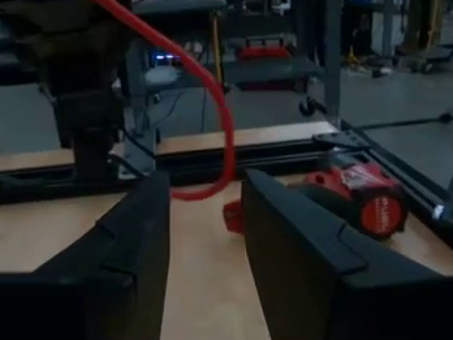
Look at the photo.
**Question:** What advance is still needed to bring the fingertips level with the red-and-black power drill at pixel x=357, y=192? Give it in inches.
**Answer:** 10.2 inches along the approach axis.

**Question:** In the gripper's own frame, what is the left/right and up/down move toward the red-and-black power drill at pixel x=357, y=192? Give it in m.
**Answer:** The gripper should go 0.175 meters right and 0.157 meters down.

